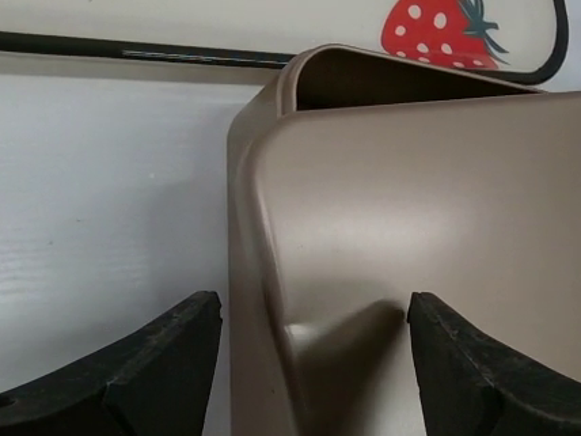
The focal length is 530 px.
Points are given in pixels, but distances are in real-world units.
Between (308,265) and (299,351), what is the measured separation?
0.02 metres

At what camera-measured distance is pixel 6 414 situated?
6.5 centimetres

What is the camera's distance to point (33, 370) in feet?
0.58

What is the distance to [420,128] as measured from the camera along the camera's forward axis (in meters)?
0.17

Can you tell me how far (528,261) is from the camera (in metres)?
0.18

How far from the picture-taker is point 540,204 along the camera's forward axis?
18.5 cm

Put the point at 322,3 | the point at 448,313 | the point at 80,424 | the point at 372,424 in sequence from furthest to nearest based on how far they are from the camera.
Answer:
the point at 322,3, the point at 372,424, the point at 448,313, the point at 80,424

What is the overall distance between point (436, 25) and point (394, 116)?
13.5 cm

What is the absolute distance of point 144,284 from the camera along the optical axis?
196 mm

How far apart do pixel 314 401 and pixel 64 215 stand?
11.0 centimetres

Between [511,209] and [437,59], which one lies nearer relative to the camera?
[511,209]

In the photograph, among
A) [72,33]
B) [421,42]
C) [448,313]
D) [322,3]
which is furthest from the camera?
[421,42]

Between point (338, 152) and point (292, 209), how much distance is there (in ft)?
0.07

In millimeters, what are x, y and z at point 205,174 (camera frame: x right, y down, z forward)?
(-33, -17, 213)

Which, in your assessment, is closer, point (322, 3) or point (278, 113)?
point (278, 113)

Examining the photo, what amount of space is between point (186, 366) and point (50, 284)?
92mm

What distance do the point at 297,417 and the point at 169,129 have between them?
4.83 inches

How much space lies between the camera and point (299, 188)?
0.489 ft

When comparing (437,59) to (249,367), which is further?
(437,59)

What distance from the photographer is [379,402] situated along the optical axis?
14.5 cm

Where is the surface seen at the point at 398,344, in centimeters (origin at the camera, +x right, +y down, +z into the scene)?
(3.2, 3.7, 15.2)

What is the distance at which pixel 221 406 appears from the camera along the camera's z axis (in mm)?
194

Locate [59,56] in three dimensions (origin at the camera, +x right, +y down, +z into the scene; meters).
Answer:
(-0.081, -0.057, 0.197)
